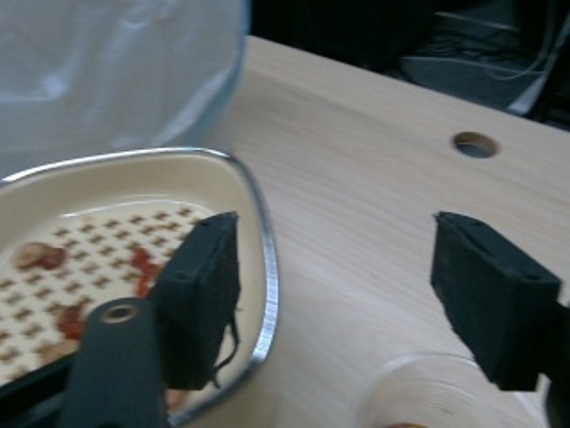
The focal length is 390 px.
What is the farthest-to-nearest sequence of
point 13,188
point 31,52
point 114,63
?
point 114,63 > point 31,52 > point 13,188

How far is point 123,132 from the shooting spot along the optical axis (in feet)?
0.87

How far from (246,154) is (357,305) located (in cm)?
20.8

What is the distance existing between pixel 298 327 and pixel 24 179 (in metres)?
0.18

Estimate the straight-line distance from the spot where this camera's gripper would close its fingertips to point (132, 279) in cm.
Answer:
10.8

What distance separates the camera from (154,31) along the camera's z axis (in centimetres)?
24.2

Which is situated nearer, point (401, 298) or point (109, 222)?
point (109, 222)

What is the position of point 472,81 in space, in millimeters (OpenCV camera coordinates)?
(886, -625, 1775)

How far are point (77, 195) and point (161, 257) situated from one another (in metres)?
0.06

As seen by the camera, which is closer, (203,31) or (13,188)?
(13,188)

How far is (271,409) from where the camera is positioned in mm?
233

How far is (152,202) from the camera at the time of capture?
0.696 ft

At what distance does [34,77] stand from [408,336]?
0.912 feet

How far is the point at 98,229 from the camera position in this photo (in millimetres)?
201

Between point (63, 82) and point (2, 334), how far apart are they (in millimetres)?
141

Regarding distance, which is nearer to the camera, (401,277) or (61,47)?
(61,47)

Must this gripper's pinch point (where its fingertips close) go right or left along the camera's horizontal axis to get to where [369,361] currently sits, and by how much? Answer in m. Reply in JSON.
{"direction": "right", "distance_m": 0.041}

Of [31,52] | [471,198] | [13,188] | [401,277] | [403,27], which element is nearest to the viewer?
[13,188]

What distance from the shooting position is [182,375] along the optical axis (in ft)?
0.24

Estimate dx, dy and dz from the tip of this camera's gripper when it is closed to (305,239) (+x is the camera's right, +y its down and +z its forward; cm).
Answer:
(0.4, 1.5, 21.3)

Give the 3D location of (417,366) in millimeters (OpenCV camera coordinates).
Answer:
(85, 98, 244)

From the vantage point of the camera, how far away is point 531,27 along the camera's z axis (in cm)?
181.5

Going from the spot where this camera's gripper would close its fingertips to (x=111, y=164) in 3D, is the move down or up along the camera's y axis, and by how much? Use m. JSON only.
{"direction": "up", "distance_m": 0.032}

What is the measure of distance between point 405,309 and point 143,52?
0.24 meters

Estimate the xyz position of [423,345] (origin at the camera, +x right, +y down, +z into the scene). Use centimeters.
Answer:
(9.2, 8.8, 25.4)

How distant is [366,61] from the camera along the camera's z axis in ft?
5.98

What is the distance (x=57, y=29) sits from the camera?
212mm
